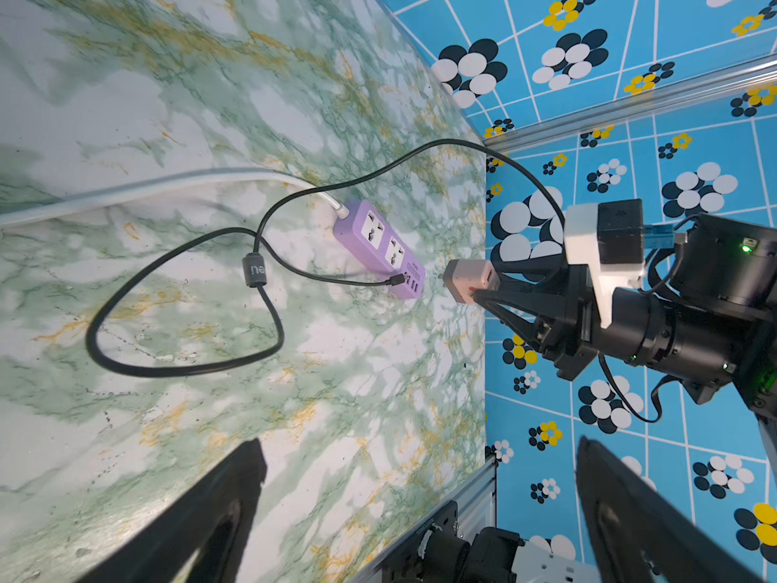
1. In a straight line, how far is the purple power strip near (364, 233) from the fingertips in mm? Answer in JSON.
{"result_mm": 303}
